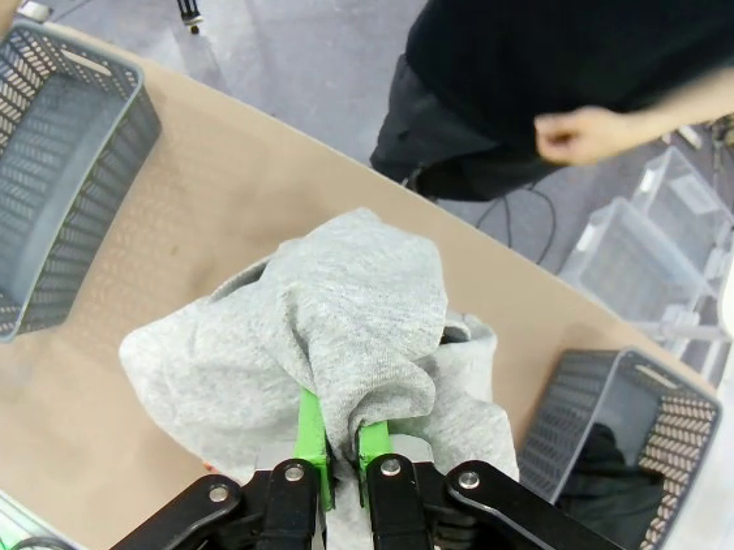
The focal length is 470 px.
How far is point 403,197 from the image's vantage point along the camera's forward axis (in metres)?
0.553

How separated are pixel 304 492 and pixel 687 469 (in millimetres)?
614

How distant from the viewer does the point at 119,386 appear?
49.1 cm

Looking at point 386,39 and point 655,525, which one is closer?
point 655,525

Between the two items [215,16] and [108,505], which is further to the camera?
[215,16]

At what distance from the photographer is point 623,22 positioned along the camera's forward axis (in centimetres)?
33.5

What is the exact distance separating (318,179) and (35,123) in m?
0.386

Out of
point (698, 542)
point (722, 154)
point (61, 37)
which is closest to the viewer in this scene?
point (61, 37)

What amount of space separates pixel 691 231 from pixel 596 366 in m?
1.622

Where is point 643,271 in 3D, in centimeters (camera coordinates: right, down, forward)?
(103.5, -2.0, 157.4)

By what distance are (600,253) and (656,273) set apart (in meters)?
0.291

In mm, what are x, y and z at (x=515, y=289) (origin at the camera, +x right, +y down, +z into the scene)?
(183, 18, 567)

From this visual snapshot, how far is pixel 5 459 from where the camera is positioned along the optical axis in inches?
17.96

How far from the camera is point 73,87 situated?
1.629 feet

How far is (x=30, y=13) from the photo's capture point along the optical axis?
4.181ft

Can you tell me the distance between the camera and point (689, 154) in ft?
5.532

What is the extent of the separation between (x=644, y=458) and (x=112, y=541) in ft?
2.411

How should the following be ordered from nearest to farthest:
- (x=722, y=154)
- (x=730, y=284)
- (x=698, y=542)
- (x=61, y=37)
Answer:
(x=61, y=37)
(x=730, y=284)
(x=698, y=542)
(x=722, y=154)

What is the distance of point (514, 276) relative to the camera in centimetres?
56.8

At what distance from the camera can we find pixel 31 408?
18.47 inches

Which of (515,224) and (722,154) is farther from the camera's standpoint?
(722,154)

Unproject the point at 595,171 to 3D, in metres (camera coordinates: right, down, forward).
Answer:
(0.832, -0.385, 1.575)

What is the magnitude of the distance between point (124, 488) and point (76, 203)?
0.339 m
